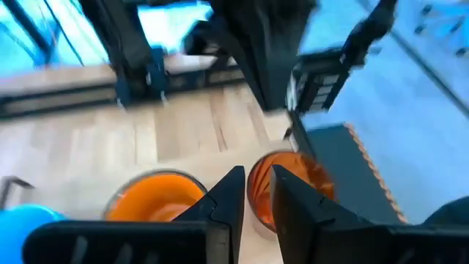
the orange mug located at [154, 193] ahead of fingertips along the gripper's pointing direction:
14.6 cm.
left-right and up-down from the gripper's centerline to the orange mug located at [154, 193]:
Left 10.9 cm and down 10.8 cm.
